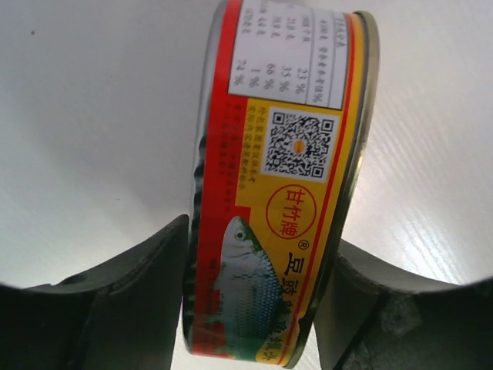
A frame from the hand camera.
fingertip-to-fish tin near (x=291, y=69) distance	0.091 m
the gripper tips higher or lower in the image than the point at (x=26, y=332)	higher
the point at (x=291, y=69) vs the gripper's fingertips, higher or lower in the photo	higher
